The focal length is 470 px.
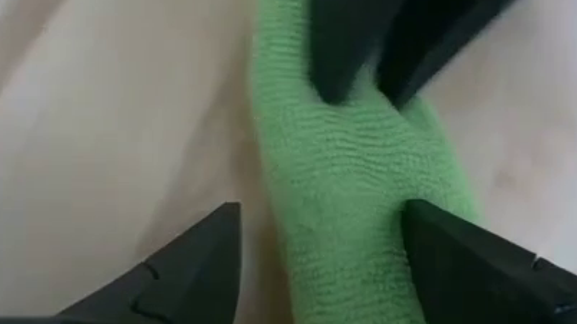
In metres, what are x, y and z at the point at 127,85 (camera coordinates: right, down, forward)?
(-0.041, -0.019, 0.116)

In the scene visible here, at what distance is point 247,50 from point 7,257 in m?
0.078

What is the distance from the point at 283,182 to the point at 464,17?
5.5 cm

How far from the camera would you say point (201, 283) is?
0.071 m

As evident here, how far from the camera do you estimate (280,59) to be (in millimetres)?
114

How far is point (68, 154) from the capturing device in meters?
0.107

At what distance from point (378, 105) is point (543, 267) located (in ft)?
0.178

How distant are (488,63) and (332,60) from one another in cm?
8.2

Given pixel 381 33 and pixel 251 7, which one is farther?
pixel 251 7

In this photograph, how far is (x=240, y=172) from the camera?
0.121 meters

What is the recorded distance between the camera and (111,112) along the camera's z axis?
113mm

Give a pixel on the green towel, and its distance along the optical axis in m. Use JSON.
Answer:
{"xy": [358, 222], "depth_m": 0.106}

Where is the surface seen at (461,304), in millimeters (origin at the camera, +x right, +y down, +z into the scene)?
(30, 25, 83)

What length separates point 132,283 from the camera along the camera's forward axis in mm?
67

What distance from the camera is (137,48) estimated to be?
4.70 inches

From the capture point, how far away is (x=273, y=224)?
12.0cm

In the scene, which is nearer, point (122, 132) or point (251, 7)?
point (122, 132)
